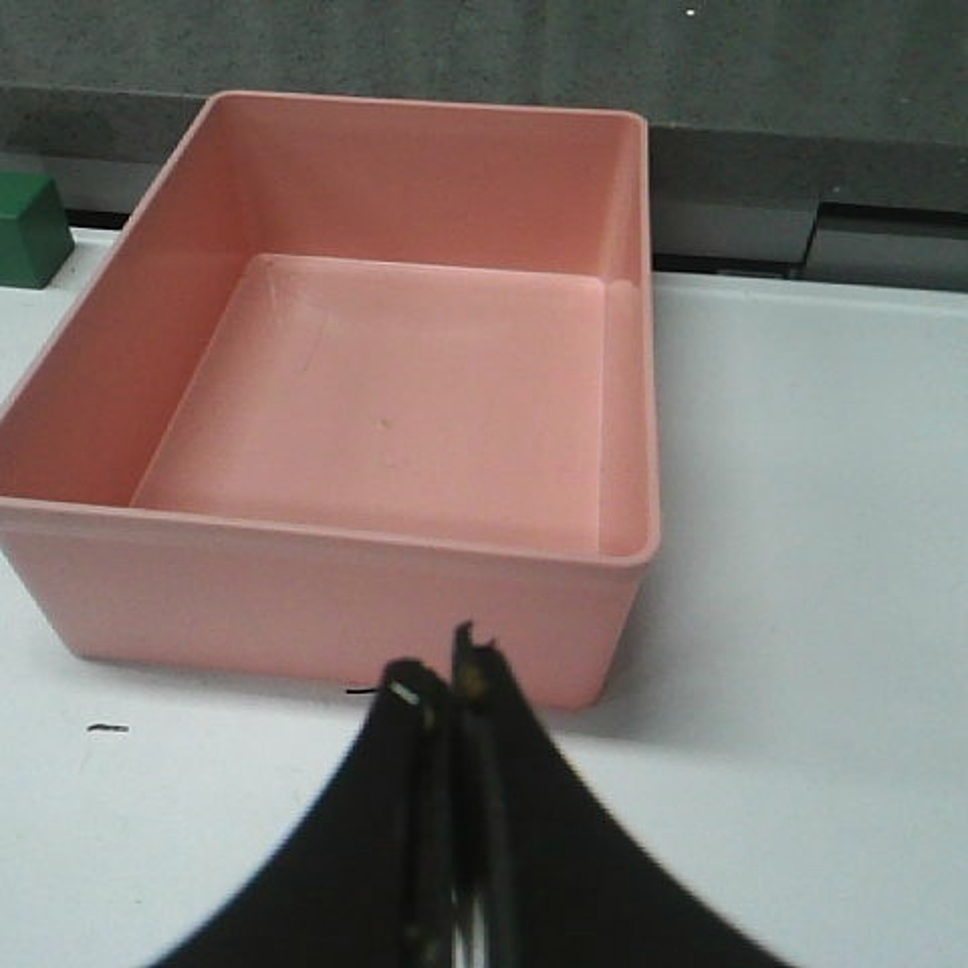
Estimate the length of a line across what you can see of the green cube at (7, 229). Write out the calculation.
Physical size ≈ 6.6 cm
Edges: (7, 172), (7, 285)
Apparent size = 285 - 172 = 113 px
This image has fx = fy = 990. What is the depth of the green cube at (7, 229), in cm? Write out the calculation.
Distance from the camera = focal length · physical size / apparent size = 990 · 6.6 / 113 = 57.8 cm
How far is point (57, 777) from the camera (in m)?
0.371
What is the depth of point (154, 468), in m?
0.481
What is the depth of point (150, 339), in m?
0.476
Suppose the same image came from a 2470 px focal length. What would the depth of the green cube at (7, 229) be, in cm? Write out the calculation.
Distance from the camera = focal length · physical size / apparent size = 2470 · 6.6 / 113 = 144.3 cm
